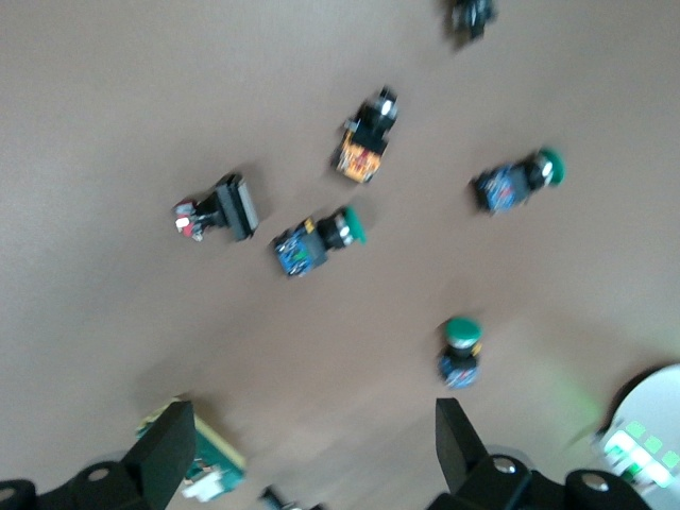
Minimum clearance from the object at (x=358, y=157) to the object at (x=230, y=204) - 7.4 centimetres
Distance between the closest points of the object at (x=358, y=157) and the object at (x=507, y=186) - 10.2 centimetres
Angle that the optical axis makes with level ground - 64 degrees
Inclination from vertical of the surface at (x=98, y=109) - 90 degrees
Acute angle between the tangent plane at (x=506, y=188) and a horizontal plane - 8 degrees
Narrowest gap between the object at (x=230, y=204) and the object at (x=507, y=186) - 20.3 centimetres
